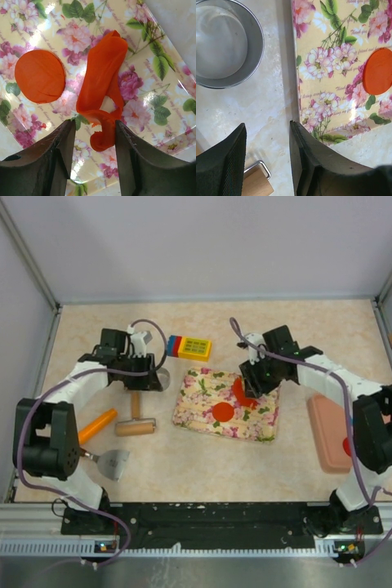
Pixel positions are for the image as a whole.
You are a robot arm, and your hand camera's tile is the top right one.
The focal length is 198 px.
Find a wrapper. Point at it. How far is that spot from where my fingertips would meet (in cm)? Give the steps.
Where the fingertips would meet: at (270, 127), depth ≈ 14.9 cm
Wrapper: at (380, 70), depth ≈ 26.8 cm
Ahead = object depth - fingertip depth = 26.8 - 14.9 = 11.9 cm
Right of the fingertips ≈ 15.0 cm
Down from the fingertips ≈ -6.1 cm
Straight-line distance = √(ahead² + right² + down²) = √(11.9² + 15.0² + (-6.1)²) = 20.1 cm
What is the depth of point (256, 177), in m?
0.220
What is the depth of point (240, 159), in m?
0.104
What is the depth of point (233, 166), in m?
0.085
